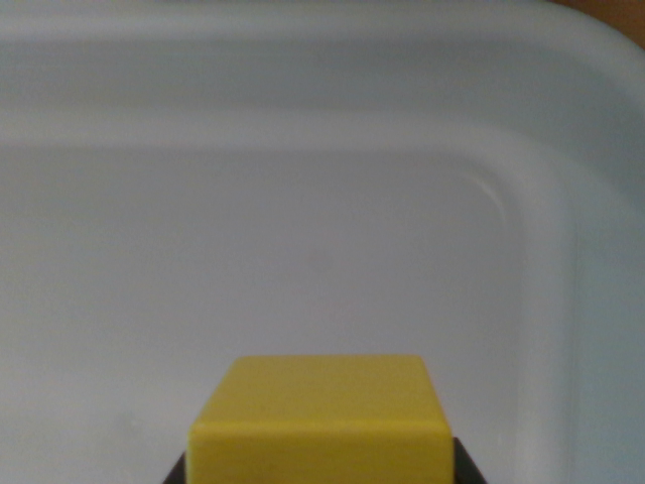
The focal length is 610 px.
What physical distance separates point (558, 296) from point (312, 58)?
7.76 inches

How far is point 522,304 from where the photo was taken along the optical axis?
361 millimetres

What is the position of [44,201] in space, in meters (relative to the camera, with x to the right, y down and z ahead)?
(-0.172, -0.029, 0.378)

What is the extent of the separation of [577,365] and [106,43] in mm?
332

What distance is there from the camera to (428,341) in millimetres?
367

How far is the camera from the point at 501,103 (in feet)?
1.149

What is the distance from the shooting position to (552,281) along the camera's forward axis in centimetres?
35.7

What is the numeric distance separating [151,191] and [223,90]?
0.074 meters

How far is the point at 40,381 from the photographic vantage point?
387mm

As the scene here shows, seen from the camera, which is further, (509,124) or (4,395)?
(4,395)

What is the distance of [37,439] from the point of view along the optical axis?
39.0cm

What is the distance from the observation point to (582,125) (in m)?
0.340

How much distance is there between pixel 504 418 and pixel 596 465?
5.6cm

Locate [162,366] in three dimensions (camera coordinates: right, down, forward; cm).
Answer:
(-10.1, 7.2, 38.0)

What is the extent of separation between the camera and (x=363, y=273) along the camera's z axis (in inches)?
14.46

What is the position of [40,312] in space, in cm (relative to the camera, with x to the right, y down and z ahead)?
(-17.7, 3.9, 38.4)

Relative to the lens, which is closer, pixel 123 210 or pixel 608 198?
pixel 608 198

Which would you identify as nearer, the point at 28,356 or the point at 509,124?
the point at 509,124

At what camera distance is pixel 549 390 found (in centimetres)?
36.2

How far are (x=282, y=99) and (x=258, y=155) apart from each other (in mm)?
36

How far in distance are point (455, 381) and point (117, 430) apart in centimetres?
21.0
